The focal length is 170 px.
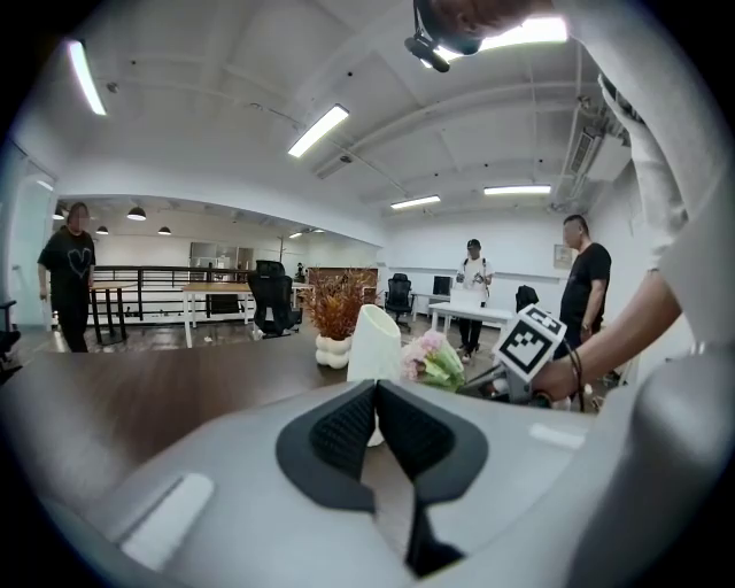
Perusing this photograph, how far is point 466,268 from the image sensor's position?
2.144 meters

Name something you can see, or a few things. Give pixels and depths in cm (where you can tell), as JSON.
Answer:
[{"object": "vase", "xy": [373, 345], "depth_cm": 20.7}, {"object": "flowers", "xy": [434, 358]}]

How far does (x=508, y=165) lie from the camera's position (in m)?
2.210

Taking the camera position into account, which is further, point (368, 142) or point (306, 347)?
point (368, 142)

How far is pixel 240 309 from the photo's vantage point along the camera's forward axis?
3414 millimetres

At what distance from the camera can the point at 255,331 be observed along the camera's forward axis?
212.3 centimetres

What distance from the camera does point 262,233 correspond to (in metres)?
4.766

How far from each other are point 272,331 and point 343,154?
127.20 inches

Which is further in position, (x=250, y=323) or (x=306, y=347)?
(x=250, y=323)

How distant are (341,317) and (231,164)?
3.832 metres

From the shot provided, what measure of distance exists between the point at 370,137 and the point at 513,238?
12.067 feet

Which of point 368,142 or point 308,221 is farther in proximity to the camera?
point 308,221

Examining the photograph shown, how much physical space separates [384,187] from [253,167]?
9.709 ft

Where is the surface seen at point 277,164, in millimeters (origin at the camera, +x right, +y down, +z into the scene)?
(-1902, -2621, 2775)

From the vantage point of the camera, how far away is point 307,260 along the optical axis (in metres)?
5.751

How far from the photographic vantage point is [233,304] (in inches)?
129.75

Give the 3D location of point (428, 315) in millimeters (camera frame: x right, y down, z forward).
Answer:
(1602, 606, 4604)

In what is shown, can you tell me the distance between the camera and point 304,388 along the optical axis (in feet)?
1.096
